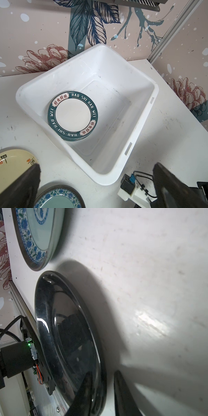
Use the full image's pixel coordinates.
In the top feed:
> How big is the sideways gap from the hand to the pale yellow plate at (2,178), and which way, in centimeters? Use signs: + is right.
-24.8
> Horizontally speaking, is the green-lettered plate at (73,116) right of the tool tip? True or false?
false
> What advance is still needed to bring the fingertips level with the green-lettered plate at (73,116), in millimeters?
311
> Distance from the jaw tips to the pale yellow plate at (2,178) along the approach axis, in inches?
5.3
